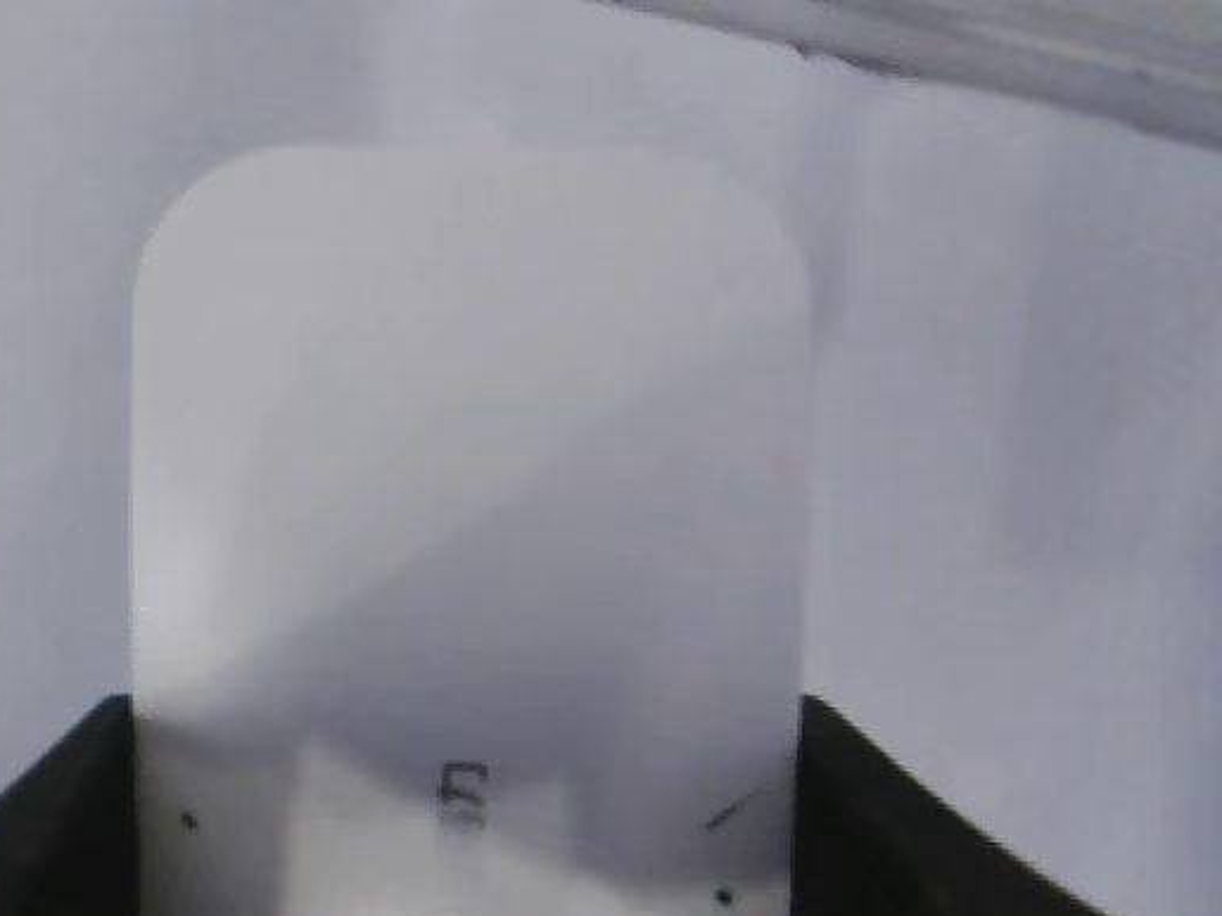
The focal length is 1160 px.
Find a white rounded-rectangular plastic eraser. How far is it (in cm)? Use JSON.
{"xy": [471, 440], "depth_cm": 10.2}
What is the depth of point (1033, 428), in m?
0.249
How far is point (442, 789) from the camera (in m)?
0.105
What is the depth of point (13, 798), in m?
0.094
